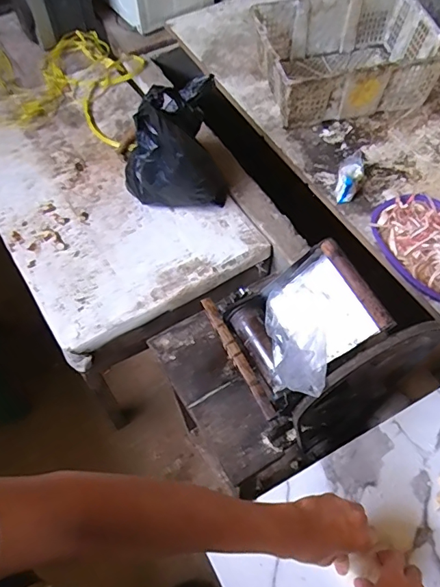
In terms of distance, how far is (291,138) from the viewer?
1.323m

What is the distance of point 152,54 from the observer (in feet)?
5.324

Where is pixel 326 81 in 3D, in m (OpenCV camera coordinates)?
(0.279, -0.548, 1.227)

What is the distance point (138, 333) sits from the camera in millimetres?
1097

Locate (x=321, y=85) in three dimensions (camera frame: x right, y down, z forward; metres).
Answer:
(0.266, -0.541, 1.232)

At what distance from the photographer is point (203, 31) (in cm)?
161.0

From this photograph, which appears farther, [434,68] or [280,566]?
[434,68]

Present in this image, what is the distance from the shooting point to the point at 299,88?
1.226 m

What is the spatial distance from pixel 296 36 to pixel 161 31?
49.0cm

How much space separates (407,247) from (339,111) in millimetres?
521

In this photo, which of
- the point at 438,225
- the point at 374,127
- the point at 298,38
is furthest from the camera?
the point at 298,38

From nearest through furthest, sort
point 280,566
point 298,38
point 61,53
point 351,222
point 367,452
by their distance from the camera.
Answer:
point 280,566 → point 367,452 → point 351,222 → point 298,38 → point 61,53

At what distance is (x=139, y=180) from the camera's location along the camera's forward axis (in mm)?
1201

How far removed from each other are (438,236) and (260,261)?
0.409m

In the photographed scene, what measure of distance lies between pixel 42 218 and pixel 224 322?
2.254 feet

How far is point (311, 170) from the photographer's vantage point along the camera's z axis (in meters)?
1.247

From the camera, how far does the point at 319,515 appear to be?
1.570 feet

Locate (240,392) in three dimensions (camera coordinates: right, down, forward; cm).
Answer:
(4.2, 20.3, 93.1)

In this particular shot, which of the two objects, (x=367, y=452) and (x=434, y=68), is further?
(x=434, y=68)

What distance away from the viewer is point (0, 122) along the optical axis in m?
1.436

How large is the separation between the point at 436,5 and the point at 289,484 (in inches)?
67.35

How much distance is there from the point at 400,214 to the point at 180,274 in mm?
527

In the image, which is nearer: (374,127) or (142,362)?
(374,127)
